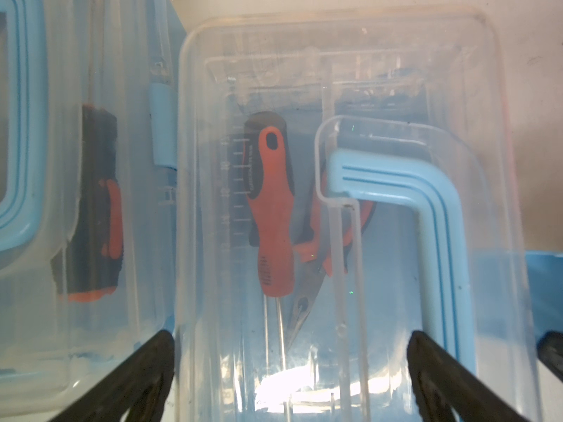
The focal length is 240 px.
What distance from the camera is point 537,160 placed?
0.20 meters

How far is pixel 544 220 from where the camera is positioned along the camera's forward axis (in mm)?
199

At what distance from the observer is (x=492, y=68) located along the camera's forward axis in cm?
21.2

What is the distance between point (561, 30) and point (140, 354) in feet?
1.29

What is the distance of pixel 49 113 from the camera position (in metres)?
0.11

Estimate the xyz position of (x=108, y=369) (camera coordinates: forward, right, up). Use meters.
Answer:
(0.133, -0.094, -0.081)

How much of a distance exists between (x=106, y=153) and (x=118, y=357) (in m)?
0.10

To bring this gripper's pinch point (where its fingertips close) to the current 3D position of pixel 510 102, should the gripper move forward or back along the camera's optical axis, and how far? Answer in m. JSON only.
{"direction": "forward", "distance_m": 0.113}

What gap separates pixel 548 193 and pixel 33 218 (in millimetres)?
358

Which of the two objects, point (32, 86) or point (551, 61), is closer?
point (32, 86)

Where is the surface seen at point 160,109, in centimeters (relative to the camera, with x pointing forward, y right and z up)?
(14.1, -7.0, 5.5)

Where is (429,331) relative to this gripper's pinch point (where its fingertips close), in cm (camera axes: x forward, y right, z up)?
(2.8, 7.5, -1.1)

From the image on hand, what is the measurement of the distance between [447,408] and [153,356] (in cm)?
10.1

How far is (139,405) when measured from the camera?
8.2cm

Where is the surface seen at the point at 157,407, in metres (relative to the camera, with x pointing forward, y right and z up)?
(0.086, -0.044, -0.065)

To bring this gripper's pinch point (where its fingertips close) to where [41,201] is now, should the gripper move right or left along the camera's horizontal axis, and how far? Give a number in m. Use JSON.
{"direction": "left", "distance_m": 0.110}

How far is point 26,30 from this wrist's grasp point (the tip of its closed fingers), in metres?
0.17

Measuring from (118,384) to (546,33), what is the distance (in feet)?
1.27

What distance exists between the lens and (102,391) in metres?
0.07

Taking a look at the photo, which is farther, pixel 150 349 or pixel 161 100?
pixel 161 100

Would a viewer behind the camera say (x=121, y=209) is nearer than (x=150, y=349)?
No

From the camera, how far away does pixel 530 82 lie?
0.21 metres

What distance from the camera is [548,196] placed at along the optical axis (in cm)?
20.0

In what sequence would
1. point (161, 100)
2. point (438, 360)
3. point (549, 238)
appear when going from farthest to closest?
point (549, 238) > point (161, 100) > point (438, 360)

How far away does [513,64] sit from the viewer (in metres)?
0.21

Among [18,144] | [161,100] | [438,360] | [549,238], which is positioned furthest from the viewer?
[549,238]
